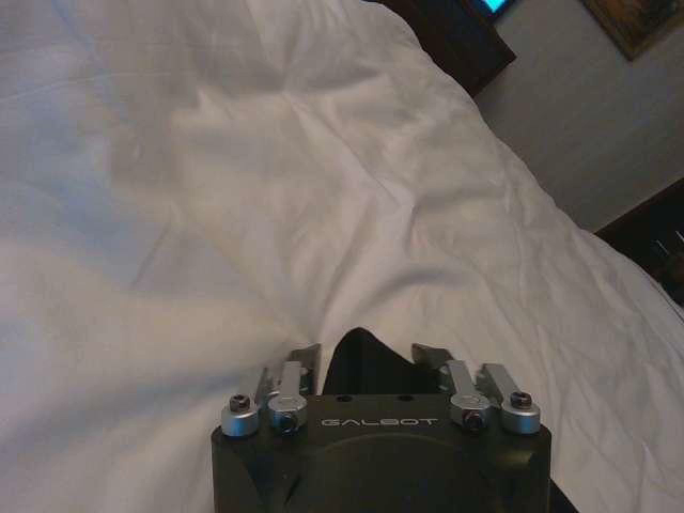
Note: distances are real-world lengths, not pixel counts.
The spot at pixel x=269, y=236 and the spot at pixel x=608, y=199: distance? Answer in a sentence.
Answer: distance from the spot at pixel x=269, y=236 to the spot at pixel x=608, y=199 is roughly 3.70 metres
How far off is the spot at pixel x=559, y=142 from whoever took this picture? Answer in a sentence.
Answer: The depth of the spot at pixel x=559, y=142 is 3.13 metres.
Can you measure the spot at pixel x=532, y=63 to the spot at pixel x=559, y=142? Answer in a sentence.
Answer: The vector from the spot at pixel x=532, y=63 to the spot at pixel x=559, y=142 has a length of 0.61 metres.
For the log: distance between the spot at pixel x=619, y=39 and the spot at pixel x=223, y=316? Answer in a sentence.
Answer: As the crow flies, the spot at pixel x=619, y=39 to the spot at pixel x=223, y=316 is 3.51 metres.
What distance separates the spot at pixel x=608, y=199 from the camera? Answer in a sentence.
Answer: Seen from the camera, the spot at pixel x=608, y=199 lies at a depth of 3.24 metres.
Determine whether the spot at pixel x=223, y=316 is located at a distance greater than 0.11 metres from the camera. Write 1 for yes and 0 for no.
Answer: 1
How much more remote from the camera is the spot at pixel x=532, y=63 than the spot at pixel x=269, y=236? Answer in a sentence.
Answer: From the viewpoint, the spot at pixel x=532, y=63 is farther than the spot at pixel x=269, y=236 by approximately 2.69 metres.
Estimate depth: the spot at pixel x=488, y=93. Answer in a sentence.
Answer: Measured from the camera, the spot at pixel x=488, y=93 is 3.07 metres away.
